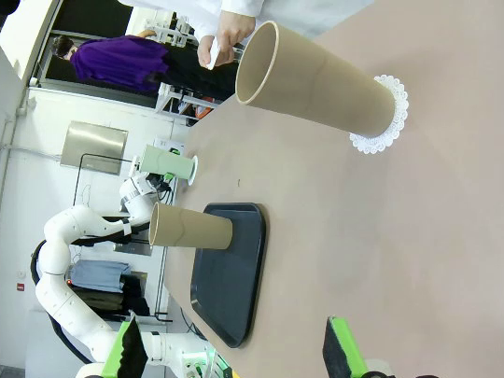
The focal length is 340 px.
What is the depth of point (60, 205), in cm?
398.2
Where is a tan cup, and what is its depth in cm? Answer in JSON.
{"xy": [287, 75], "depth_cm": 26.4}
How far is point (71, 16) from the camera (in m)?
3.691
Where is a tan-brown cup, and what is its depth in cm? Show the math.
Position in the image: (182, 228)
Opposite edges: (189, 247), (193, 211)
Span in the image = √((193 - 189)² + (247 - 211)²) = 36 px
Actual span ≈ 7.1 cm
Depth = focal length × actual span / span in the image = 340 × 7.1 / 36 = 67.1 cm
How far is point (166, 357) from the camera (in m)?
1.041
